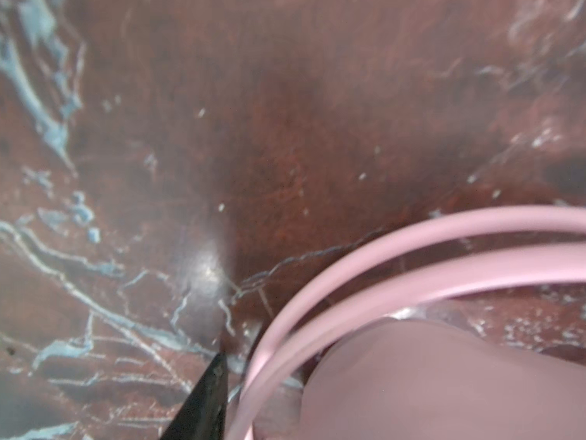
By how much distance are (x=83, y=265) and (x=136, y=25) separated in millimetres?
67

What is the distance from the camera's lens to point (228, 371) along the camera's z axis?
0.099m

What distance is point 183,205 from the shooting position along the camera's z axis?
2.94 inches

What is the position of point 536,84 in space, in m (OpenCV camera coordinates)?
(0.059, -0.031, 0.065)

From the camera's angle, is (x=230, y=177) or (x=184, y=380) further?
(x=184, y=380)

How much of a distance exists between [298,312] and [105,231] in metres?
0.064

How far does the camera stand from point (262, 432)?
11.3 centimetres

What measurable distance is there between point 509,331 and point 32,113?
0.517 feet

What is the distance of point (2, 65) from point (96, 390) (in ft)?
0.351

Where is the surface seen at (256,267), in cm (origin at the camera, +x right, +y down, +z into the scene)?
(-1.2, 1.4, 8.3)

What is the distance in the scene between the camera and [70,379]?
100 mm

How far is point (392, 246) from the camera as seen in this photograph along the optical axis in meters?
0.078

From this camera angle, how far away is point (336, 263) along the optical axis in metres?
0.082

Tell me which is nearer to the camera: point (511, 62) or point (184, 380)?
point (511, 62)

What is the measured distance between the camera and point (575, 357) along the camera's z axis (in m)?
0.098

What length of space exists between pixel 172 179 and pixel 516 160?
0.308 feet

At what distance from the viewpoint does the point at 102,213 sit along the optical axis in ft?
0.247

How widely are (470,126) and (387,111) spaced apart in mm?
22

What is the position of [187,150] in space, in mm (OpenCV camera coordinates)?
(-29, -17, 69)

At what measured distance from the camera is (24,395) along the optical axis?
103mm
